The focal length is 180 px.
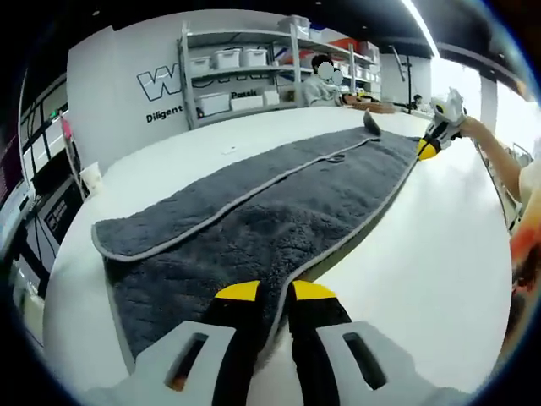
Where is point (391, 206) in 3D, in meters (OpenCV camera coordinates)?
(0.146, 0.005, 0.189)

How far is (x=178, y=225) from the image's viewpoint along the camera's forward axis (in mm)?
175

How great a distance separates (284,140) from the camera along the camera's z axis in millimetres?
429

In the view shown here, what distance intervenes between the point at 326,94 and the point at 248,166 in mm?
1569

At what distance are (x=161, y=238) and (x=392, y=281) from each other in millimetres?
220

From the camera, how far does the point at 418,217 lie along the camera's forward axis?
16.5 cm

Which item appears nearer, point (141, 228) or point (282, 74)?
point (141, 228)

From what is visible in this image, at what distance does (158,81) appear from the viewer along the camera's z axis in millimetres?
1621

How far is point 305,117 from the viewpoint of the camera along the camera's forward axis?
73.0 cm

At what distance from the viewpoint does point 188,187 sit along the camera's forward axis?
0.804 feet

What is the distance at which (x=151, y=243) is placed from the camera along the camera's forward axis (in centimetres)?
15.1

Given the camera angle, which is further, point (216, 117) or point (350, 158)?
point (216, 117)

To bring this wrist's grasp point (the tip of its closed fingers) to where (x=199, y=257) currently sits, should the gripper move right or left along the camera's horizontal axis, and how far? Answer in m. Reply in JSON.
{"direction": "left", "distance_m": 0.063}

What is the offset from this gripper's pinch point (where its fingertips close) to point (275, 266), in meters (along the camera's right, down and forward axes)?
(0.004, -0.003, 0.006)

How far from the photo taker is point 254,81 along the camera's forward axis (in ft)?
7.868

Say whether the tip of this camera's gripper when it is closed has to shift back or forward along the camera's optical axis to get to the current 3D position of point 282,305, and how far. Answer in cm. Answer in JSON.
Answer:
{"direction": "back", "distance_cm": 2.4}

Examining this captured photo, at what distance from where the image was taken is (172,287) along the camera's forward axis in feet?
0.383

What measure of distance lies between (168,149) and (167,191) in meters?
0.393

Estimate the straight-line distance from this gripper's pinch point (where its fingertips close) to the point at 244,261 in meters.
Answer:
0.025

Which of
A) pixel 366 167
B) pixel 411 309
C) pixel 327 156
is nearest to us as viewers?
pixel 411 309

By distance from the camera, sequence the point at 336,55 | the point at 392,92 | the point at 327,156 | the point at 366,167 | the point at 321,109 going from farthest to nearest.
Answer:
1. the point at 392,92
2. the point at 336,55
3. the point at 321,109
4. the point at 327,156
5. the point at 366,167

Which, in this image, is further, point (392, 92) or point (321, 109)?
point (392, 92)

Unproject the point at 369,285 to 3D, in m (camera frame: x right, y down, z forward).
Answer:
(0.075, 0.065, 0.116)

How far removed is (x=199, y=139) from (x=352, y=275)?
0.647m

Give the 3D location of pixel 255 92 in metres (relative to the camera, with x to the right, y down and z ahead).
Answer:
(-0.294, -1.765, 2.497)

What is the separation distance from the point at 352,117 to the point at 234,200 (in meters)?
0.816

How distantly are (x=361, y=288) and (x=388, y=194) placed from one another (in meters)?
0.136
